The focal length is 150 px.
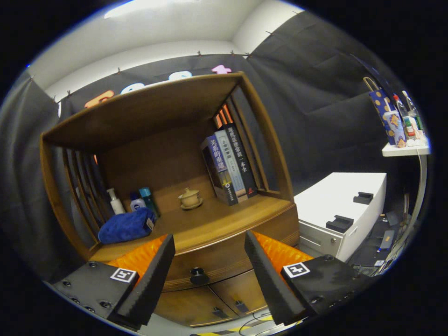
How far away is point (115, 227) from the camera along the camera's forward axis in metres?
0.347

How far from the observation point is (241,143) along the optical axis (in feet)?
1.773

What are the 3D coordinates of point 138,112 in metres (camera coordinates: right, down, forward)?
(-0.256, -0.199, 0.386)

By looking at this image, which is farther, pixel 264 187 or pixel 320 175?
pixel 320 175

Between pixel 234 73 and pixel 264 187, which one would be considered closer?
pixel 234 73

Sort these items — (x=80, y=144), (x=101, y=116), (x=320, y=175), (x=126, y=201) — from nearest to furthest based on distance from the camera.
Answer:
(x=101, y=116)
(x=80, y=144)
(x=126, y=201)
(x=320, y=175)

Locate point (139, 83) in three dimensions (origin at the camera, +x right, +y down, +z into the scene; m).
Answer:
(-0.799, -0.973, 1.112)

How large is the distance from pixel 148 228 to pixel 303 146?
4.706 feet

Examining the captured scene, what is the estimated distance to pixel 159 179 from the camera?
0.652 m

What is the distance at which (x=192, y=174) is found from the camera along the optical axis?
0.701 m

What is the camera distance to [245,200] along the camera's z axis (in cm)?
52.0

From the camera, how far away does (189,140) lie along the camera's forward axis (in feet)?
2.339

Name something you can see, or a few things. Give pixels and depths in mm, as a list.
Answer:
- worktop [204,224]: 399 mm
- drawer knob [199,275]: 251 mm

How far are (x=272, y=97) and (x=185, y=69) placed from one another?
1.042 meters

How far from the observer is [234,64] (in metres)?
1.567

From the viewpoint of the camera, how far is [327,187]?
0.674 m

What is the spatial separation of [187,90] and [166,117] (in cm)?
18.7

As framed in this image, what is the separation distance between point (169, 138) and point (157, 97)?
347 mm
